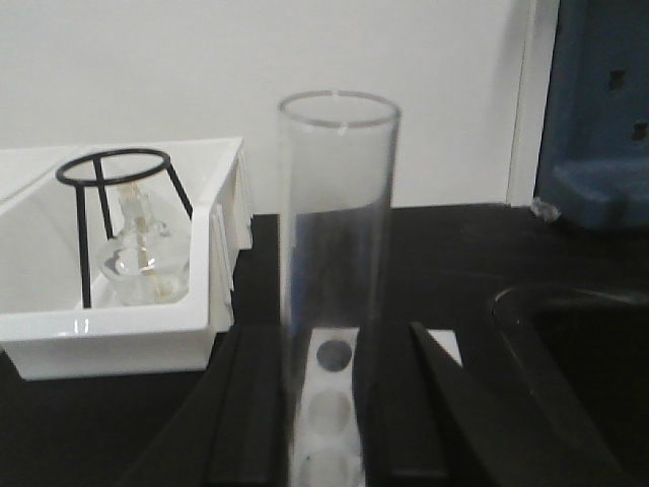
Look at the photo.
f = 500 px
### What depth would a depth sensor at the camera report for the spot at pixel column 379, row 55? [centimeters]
51.9cm

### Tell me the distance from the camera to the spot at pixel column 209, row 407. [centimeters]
8.1cm

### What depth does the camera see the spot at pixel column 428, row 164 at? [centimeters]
57.1cm

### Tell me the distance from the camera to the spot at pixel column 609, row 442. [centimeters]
28.5cm

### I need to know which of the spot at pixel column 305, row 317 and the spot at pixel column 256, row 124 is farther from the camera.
the spot at pixel column 256, row 124

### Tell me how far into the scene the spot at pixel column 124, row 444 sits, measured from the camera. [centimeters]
29.9cm

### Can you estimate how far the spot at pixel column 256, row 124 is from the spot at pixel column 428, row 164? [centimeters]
19.9cm

